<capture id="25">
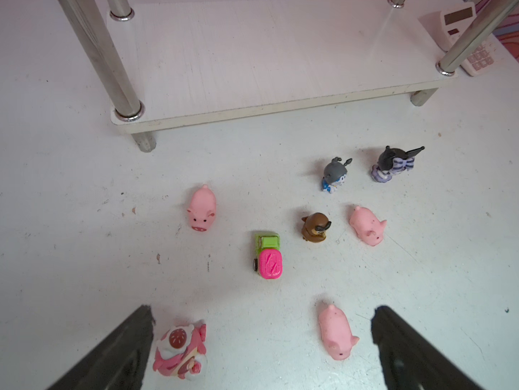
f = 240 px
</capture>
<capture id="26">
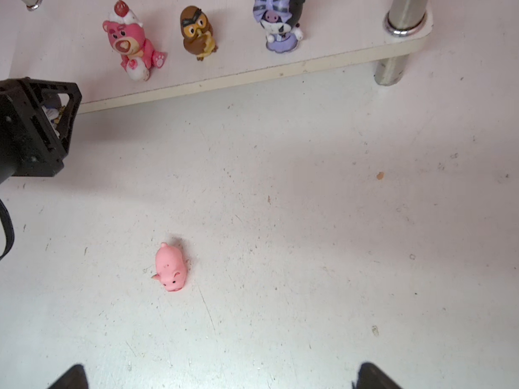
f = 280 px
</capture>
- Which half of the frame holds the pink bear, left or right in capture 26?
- left
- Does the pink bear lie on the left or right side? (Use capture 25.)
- left
